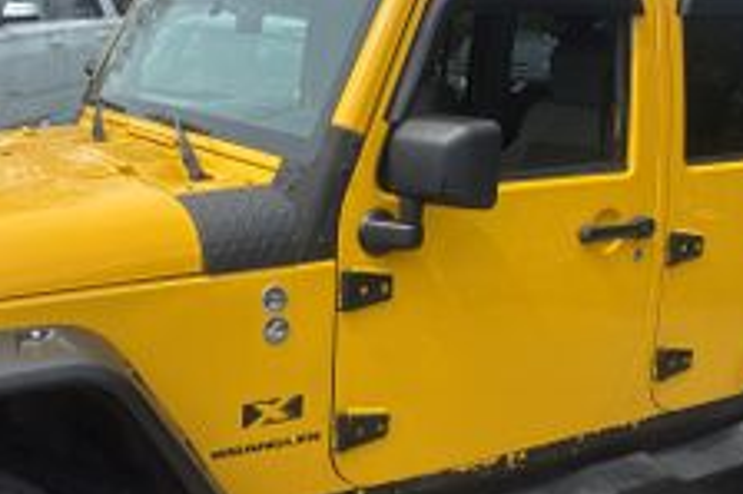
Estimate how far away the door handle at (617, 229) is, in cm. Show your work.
Edge pixels: (579, 234), (655, 227)
Physical size ≈ 19.5 cm
Size in the image = √((655 - 579)² + (234 - 227)²) = 76 px
Focal length ≈ 1000 px
Distance = focal length · physical size / size in the image = 1000 · 19.5 / 76 = 256.6 cm
